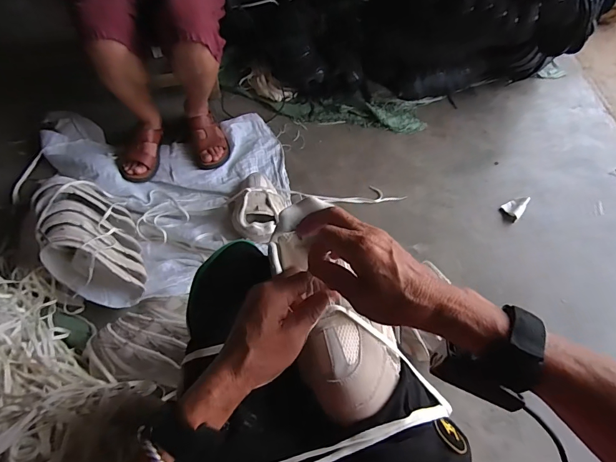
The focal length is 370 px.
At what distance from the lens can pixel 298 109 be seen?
1551 millimetres

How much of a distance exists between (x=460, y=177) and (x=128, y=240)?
116.8 cm

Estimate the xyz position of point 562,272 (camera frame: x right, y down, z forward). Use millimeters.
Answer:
(853, 139, 1252)

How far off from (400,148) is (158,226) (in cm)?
93.2

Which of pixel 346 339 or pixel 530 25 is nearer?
pixel 346 339

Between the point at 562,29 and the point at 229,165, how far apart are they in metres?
1.302

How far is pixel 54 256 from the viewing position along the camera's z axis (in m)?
1.047

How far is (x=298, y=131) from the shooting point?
1.468 m

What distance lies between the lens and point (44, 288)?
3.730ft

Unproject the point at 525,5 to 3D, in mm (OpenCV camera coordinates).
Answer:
(684, -711, 1178)

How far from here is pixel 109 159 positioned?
134.6 cm

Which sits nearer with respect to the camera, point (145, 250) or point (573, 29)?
point (145, 250)

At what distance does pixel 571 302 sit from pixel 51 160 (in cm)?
187.5

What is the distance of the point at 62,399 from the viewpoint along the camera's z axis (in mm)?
608

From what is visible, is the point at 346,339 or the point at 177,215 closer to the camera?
the point at 346,339

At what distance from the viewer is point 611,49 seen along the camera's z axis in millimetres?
2023

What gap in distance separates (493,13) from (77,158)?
58.50 inches

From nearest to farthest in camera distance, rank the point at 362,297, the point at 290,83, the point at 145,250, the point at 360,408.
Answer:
the point at 362,297
the point at 360,408
the point at 145,250
the point at 290,83

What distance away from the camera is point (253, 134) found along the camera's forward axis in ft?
4.659

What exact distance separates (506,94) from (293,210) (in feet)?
5.101

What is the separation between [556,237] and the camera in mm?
1289

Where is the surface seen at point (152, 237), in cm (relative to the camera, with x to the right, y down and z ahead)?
(-50.3, 2.1, 121.1)

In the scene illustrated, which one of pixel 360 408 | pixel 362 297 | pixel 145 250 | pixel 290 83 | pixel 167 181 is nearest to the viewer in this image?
pixel 362 297
